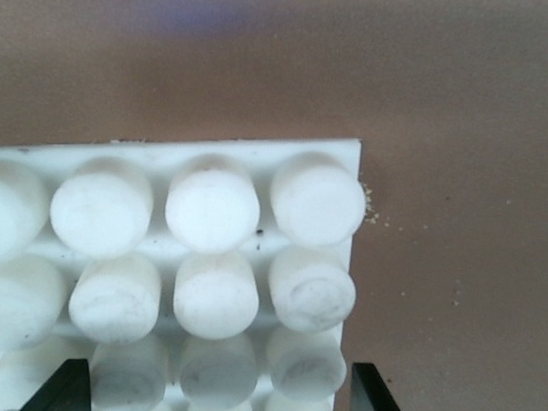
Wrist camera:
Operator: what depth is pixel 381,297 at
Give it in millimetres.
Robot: approximately 176 mm
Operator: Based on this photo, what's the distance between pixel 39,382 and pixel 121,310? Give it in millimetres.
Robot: approximately 38 mm
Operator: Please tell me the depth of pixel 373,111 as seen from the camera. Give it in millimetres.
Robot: approximately 146 mm
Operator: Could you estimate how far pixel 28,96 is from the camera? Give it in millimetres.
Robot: approximately 128 mm
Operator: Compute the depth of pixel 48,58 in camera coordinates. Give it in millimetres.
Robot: approximately 125 mm
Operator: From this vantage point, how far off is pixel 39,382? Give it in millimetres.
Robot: approximately 141 mm
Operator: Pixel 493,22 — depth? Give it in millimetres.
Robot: approximately 141 mm
